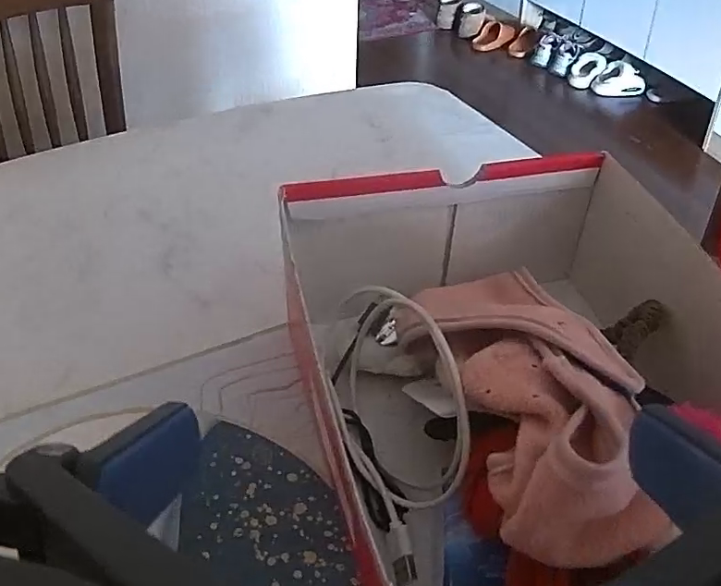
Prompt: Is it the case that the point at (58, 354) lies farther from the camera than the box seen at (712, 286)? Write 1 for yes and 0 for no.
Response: 1

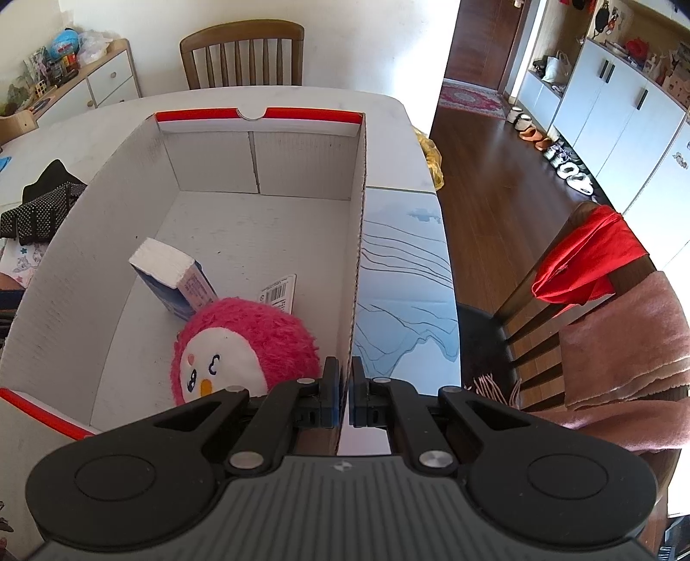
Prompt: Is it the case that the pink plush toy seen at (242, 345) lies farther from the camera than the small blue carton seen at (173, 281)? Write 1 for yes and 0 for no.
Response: 0

